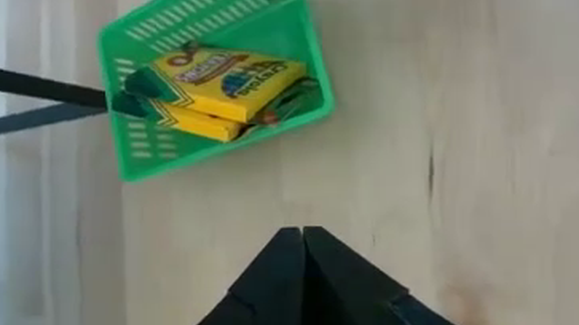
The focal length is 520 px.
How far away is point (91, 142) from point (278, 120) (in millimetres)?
203

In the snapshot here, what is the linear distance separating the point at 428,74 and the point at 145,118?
0.614 ft

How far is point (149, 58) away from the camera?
14.56 inches

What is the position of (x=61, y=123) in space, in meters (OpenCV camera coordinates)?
(-0.202, -0.035, 0.442)

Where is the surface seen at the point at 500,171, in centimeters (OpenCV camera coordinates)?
(11.8, 0.5, 30.0)

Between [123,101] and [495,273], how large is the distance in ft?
0.822

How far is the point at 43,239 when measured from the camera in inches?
17.34

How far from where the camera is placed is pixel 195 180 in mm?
381

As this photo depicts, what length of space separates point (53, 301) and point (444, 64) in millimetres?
365

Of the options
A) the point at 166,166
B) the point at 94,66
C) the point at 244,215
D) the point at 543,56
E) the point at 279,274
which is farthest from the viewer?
the point at 94,66

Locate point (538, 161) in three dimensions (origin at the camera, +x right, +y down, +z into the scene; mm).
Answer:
(135, -1, 292)

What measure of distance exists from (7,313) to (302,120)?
1.159 ft

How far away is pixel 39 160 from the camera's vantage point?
1.476 feet

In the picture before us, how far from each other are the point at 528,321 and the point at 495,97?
4.90 inches

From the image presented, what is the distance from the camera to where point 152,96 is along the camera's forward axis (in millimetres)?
326

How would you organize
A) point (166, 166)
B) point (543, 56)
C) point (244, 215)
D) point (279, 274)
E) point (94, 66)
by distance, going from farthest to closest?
point (94, 66)
point (244, 215)
point (166, 166)
point (543, 56)
point (279, 274)

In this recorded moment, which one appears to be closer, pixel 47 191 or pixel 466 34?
pixel 466 34

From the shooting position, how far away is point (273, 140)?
0.357 meters

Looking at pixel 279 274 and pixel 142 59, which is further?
pixel 142 59

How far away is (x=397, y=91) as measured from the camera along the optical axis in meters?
0.326

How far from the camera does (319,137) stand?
34.4 cm

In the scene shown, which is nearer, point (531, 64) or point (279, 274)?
point (279, 274)

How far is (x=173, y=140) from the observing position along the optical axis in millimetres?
360
